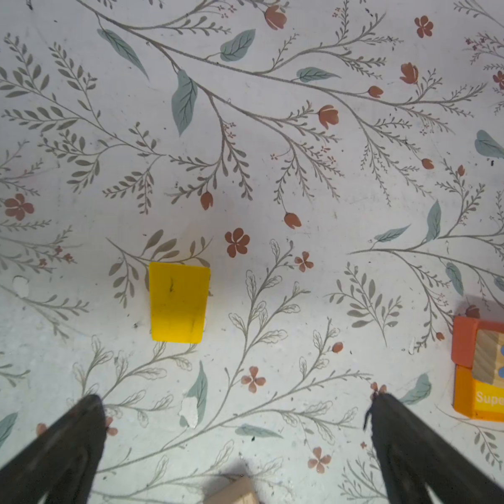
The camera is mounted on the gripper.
**Is it true or false that the orange block seen at (465, 326) lies on the side of the yellow block seen at (179, 284) opposite the right?**
false

**Turn this picture upside down. Is the orange block seen at (465, 326) then on the right or left of the plain wood block seen at (244, 487)?**
left

**Cropping in from just one edge, from which edge, bottom or top, would the yellow block seen at (179, 284) survive longer than the plain wood block seen at (244, 487)?**
bottom

